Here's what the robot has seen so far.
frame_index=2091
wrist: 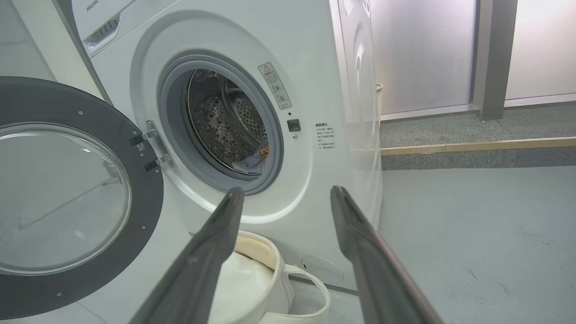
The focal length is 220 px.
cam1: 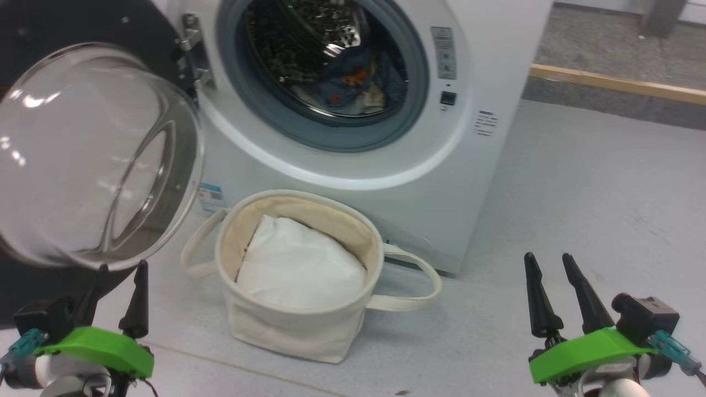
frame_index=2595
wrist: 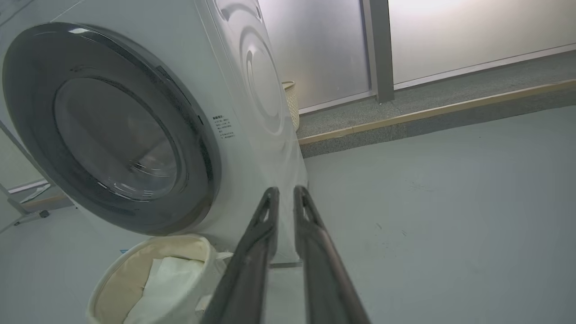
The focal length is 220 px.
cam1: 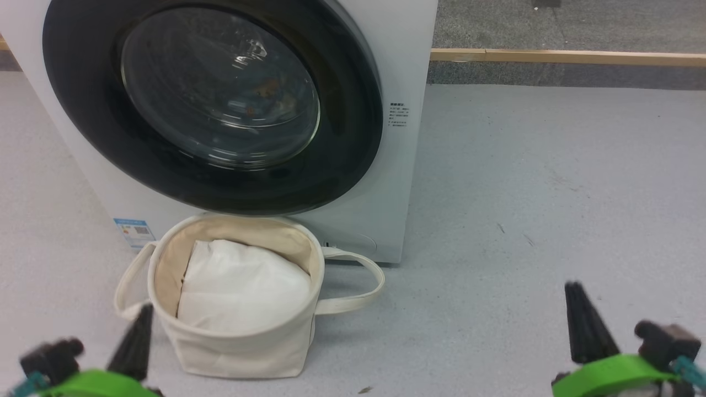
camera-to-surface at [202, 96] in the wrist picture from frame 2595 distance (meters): 0.414
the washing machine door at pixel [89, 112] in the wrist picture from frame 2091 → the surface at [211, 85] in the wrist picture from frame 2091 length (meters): 0.345
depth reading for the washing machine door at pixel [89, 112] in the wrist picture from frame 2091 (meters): 0.475
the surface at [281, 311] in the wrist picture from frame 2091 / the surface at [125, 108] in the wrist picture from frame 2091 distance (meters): 0.645
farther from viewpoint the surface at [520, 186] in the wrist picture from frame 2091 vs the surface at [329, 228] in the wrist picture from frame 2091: surface at [520, 186] in the wrist picture from frame 2091
